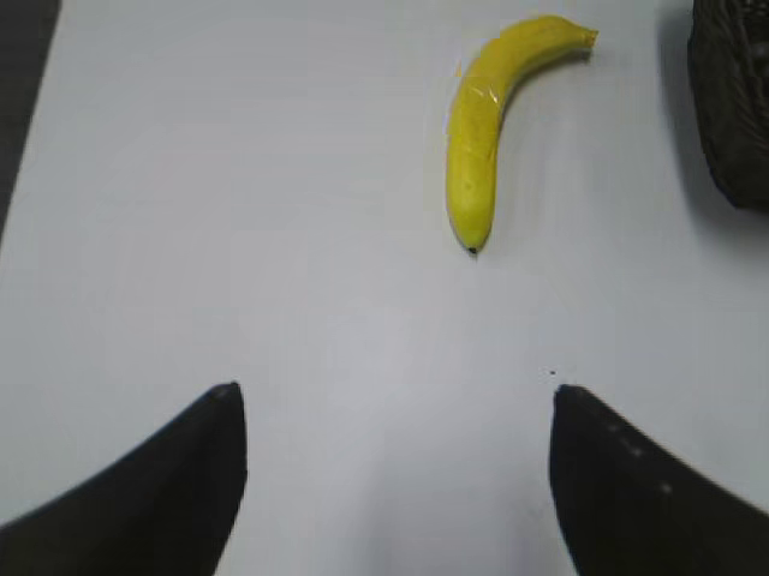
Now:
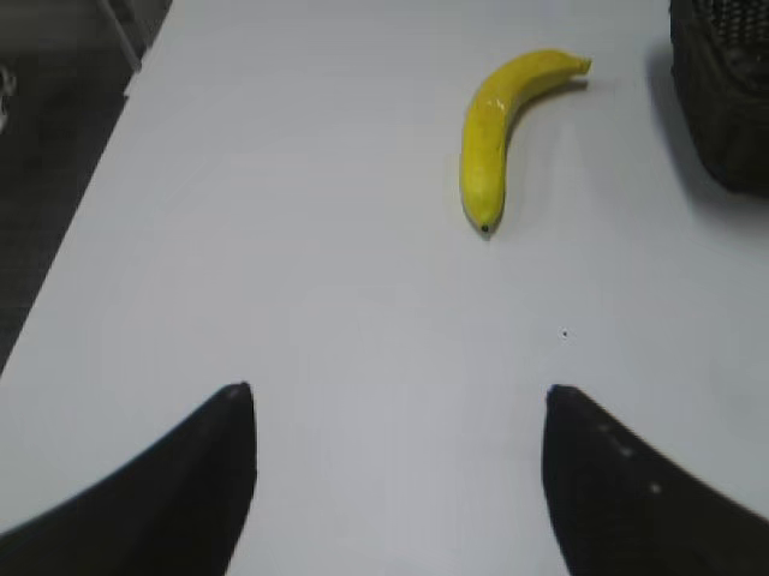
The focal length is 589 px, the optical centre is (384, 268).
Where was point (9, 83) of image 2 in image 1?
out of view
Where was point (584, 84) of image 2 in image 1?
[587, 55]
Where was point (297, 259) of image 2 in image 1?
[268, 279]
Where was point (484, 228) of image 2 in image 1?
[472, 250]
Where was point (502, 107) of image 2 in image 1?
[496, 100]
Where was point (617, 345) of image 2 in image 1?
[603, 387]
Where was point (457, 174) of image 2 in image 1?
[442, 173]
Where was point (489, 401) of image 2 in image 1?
[473, 449]
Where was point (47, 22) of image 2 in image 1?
out of view
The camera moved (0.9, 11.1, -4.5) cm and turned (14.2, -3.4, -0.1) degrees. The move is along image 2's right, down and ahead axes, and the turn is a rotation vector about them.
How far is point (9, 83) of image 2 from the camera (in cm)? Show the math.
Match in image 1: out of view, so can't triangulate
Depth ≈ 160.8 cm
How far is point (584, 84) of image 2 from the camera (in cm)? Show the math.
Match in image 1: (587, 55)
Lens distortion: small
Without the rotation = (587, 55) rotated by (-14.2, 3.4, 0.1) degrees = (615, 207)
Disparity in y = 207 − 84 = 123 px
Pixels from centre = 207 − 268 = -61 px
Depth = (focal length × move down − pixels from centre × move ahead) / disparity = (589 × 11.1 − (-61) × (-4.5)) / 123 = (6537.9 − 274.5) / 123 = 6263.4 / 123 = 50.9 cm
